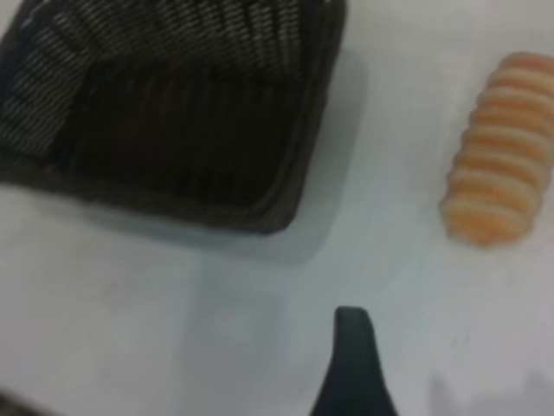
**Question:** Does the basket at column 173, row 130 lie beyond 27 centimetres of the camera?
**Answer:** Yes

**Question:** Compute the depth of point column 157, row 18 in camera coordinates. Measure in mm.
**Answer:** 458 millimetres

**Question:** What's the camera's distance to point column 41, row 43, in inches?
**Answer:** 17.9 inches

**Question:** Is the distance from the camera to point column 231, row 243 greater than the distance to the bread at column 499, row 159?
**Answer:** Yes

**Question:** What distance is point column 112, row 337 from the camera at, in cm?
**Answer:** 44.4 centimetres

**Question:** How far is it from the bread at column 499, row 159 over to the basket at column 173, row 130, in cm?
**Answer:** 27.7 centimetres

